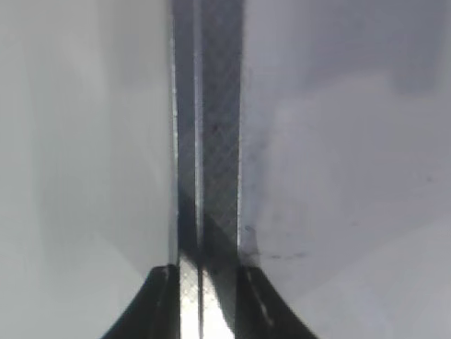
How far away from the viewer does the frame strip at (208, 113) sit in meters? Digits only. 0.105
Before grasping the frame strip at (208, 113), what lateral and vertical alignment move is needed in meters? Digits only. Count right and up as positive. [0.000, 0.050]
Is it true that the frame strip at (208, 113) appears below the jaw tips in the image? no
